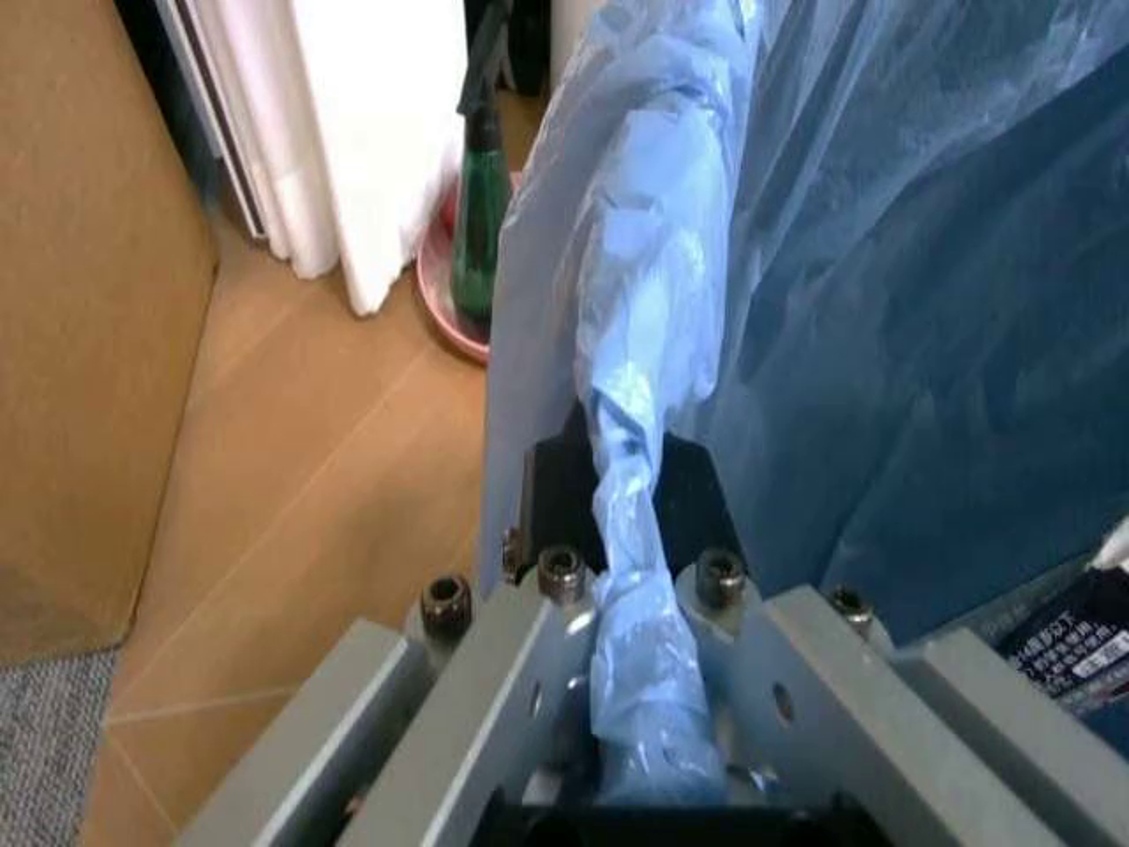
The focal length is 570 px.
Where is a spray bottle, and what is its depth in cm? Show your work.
Position in the image: (484, 189)
Edge pixels: (463, 167), (507, 170)
Span in pixels = sqrt((507 - 463)**2 + (170 - 167)**2) = 44 px
True span ~ 3.8 cm
Depth = focal length * true span / span in pixels = 570 * 3.8 / 44 = 49.2 cm
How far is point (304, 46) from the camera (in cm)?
43.6
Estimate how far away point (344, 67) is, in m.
0.468
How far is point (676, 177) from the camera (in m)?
0.099
